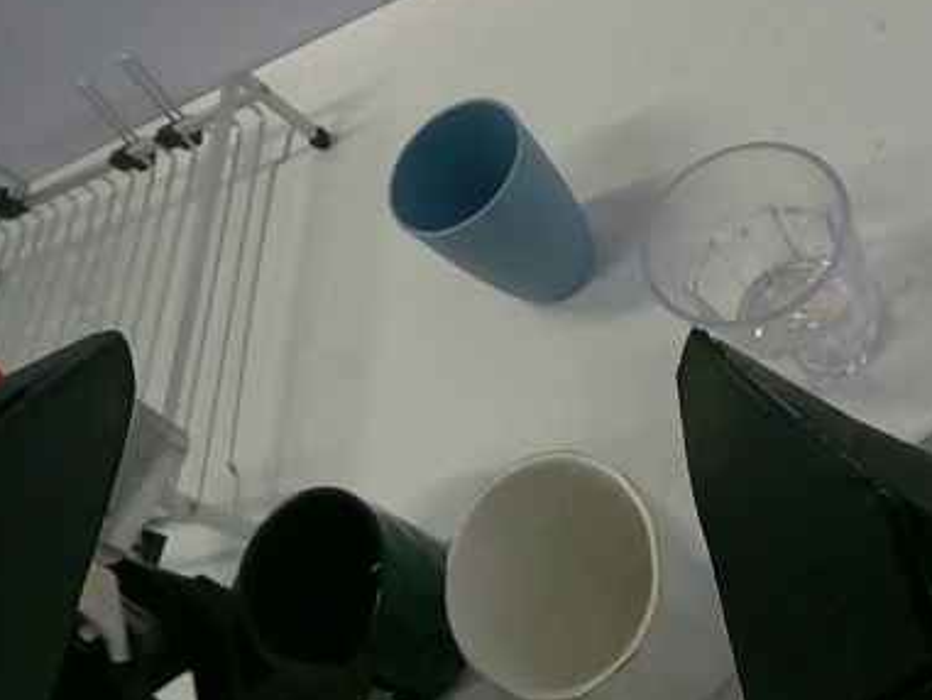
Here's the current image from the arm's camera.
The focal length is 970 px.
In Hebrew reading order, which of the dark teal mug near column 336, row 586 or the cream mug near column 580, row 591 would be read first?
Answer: the cream mug
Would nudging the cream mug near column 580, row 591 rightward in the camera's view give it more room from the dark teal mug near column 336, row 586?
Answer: yes
